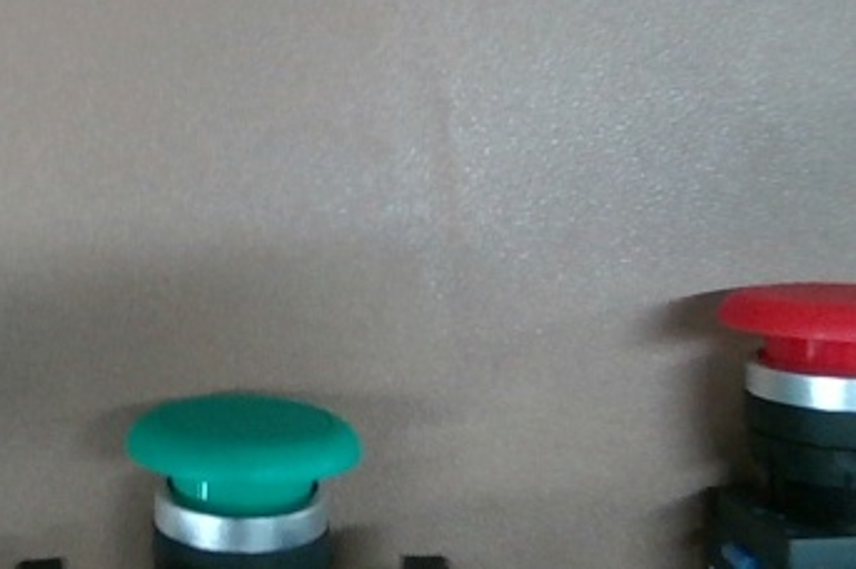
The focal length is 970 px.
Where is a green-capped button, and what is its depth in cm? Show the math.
Pixel: (240, 440)
Opposite edges: (128, 454), (360, 454)
Span in the image = 360 - 128 = 232 px
Actual span ≈ 3.8 cm
Depth = focal length * actual span / span in the image = 970 * 3.8 / 232 = 15.9 cm
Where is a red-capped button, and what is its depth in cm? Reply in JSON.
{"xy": [847, 315], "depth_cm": 15.5}
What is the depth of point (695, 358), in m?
0.18
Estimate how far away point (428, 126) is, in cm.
17.8
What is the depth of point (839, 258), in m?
0.18
